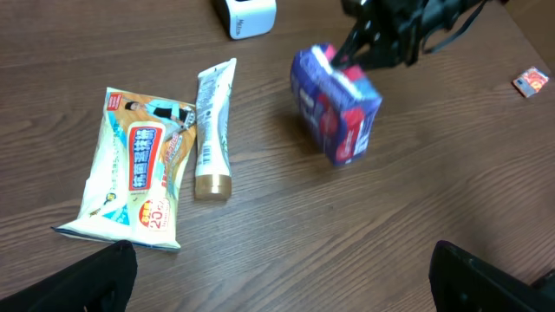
If we drive the gripper forward 14 inches, do the fingertips stop short of the point where they'd be even with the packet near <147, 134>?
A) Yes B) No
Answer: B
Is the end effector's horizontal position to the left of the packet near <147, 134>?
A) No B) Yes
Answer: A
Should the robot move its gripper left or right to line up with the tube near <212, 173>?
A) left B) right
Answer: A
